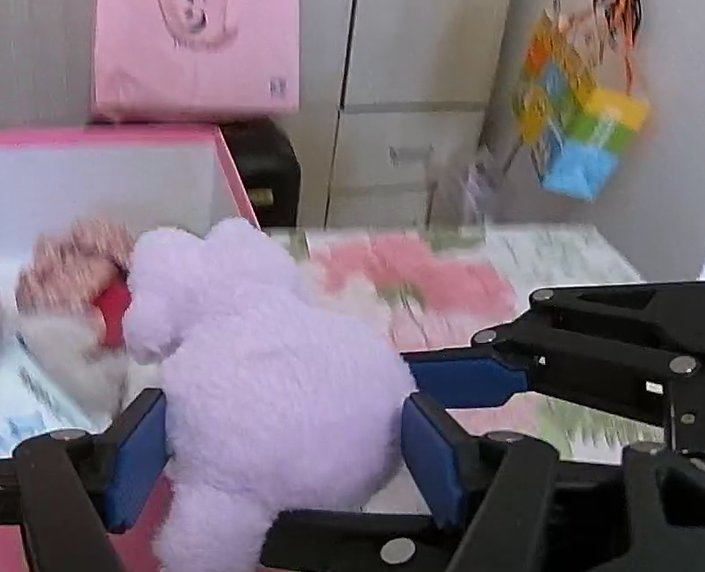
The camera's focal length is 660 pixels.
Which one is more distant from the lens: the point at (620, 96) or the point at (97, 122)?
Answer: the point at (97, 122)
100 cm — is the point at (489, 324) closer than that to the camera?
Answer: yes
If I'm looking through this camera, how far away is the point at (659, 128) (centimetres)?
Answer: 90.3 cm
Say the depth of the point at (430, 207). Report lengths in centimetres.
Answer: 145.1 cm
